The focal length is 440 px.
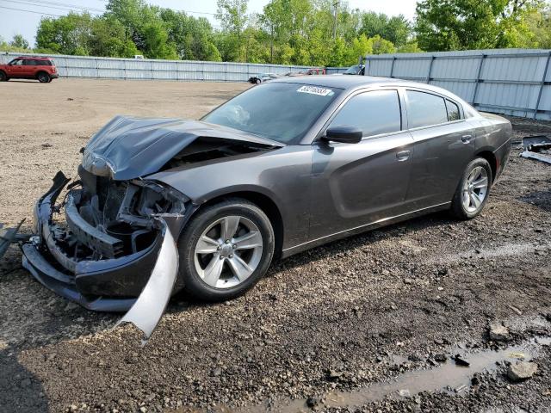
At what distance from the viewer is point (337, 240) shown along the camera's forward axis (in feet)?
14.2

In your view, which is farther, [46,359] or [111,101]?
[111,101]

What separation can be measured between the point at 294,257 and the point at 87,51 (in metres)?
87.0

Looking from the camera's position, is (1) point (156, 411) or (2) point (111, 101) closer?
(1) point (156, 411)

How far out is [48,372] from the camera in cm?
247

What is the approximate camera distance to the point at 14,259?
3828mm

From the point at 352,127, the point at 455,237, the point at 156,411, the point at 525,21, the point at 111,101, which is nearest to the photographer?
the point at 156,411

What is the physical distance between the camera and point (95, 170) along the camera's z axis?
3357 mm

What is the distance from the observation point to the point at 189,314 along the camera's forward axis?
10.2ft

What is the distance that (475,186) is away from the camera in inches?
209

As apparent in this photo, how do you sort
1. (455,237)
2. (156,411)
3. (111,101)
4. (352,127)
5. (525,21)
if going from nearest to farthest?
(156,411) → (352,127) → (455,237) → (111,101) → (525,21)

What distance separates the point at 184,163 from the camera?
3281 millimetres

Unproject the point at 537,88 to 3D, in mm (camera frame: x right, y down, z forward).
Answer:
(10014, -4522, 16766)

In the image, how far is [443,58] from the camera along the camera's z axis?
21375 mm

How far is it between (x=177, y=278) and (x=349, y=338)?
1.22 metres

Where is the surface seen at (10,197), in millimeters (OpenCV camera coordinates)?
(-3301, -113, 5473)

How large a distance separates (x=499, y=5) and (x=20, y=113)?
31.1 m

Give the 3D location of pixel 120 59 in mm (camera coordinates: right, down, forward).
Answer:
(-14899, -14152, 42312)

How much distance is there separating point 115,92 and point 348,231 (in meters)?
24.2

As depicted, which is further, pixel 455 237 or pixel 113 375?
pixel 455 237

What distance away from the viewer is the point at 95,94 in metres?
23.2

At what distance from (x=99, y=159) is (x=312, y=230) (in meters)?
1.79

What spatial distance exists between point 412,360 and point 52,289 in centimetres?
248
